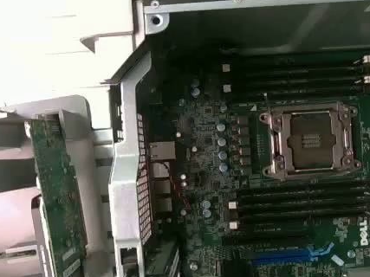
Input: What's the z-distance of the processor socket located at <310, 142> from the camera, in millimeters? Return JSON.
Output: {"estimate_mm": 341}
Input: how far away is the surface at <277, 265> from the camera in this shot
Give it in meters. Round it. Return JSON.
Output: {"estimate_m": 0.34}
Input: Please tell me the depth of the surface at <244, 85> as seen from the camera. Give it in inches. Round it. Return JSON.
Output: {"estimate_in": 14}
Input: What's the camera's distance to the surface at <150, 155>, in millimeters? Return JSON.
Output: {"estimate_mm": 327}
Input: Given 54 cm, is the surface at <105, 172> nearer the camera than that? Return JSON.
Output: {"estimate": true}
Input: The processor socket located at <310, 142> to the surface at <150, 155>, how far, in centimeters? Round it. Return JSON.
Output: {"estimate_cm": 16}
